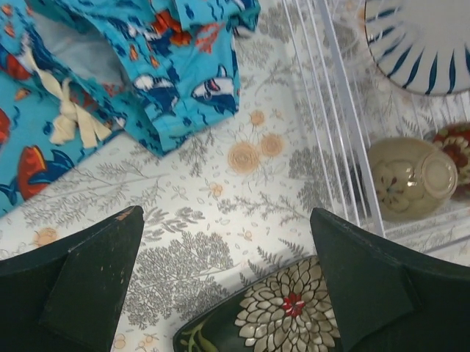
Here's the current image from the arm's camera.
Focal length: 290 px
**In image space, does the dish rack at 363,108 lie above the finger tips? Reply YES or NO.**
YES.

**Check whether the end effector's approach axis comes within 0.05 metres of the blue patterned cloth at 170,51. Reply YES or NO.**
NO

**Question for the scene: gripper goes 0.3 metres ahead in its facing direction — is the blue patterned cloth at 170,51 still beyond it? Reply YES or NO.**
NO

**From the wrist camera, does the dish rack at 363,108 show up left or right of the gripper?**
To line up with the dish rack at 363,108, the gripper must shift right.

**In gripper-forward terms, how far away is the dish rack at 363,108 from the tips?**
To be level with the dish rack at 363,108, the gripper must still advance 25.4 centimetres.

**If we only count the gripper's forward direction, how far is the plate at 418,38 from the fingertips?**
Ignoring sideways offset, the plate at 418,38 is ahead of the fingertips along the gripper's pointing direction by 26.1 centimetres.

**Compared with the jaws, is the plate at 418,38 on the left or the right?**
To grasp the plate at 418,38, the jaws have to slide right.

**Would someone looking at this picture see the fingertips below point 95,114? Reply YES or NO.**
YES.

